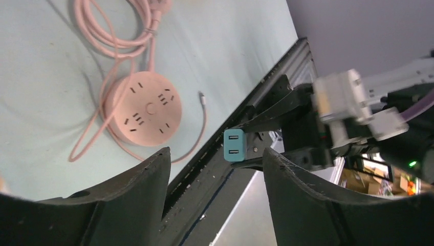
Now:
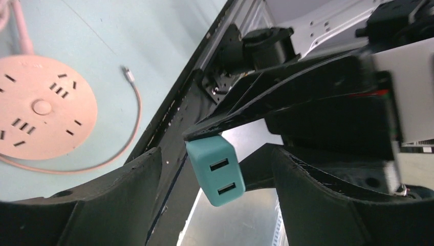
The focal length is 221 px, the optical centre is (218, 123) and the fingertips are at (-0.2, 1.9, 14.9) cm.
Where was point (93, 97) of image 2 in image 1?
[180, 109]
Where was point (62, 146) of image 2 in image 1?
[154, 140]
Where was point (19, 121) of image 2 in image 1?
[137, 114]
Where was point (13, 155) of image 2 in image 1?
[127, 136]
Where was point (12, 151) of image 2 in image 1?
[127, 134]
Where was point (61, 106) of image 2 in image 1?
[161, 111]
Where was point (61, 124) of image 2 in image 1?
[158, 124]
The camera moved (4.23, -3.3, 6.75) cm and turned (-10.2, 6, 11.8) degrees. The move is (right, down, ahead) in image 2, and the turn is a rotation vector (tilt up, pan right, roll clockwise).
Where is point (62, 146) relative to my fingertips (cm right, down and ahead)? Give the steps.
Same point in image 1: (154, 140)
Lens distortion: small
Without the rotation = (154, 140) rotated by (10.2, -6, -11.8) degrees = (129, 116)
Shift in x = 129 - 62 = 67 px
Pixels from centre = 129 - 218 = -89 px
Depth = (focal length * move right - pixels from centre * move ahead) / shift = (221 * 4.23 - (-89) * 6.75) / 67 = (934.83 - (-600.75)) / 67 = 1535.58 / 67 = 22.9 cm
Right of the camera ≈ -16.4 cm
Down from the camera ≈ 2.5 cm
Offset = (right, down, depth) - fingertips = (-16.4, 2.5, 22.9) - (-0.2, 1.9, 14.9) = (-16.2, 0.6, 8.0) cm
Between the fingers? no
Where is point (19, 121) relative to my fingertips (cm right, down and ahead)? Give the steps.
Same point in image 1: (137, 114)
Lens distortion: small
Without the rotation = (137, 114) rotated by (10.2, -6, -11.8) degrees = (104, 93)
Shift in x = 104 - 19 = 85 px
Pixels from centre = 104 - 218 = -114 px
Depth = (focal length * move right - pixels from centre * move ahead) / shift = (221 * 4.23 - (-114) * 6.75) / 85 = (934.83 - (-769.5)) / 85 = 1704.33 / 85 = 20.1 cm
Right of the camera ≈ -18.3 cm
Down from the camera ≈ -0.2 cm
Offset = (right, down, depth) - fingertips = (-18.3, -0.2, 20.1) - (-0.2, 1.9, 14.9) = (-18.1, -2.1, 5.2) cm
Between the fingers? no
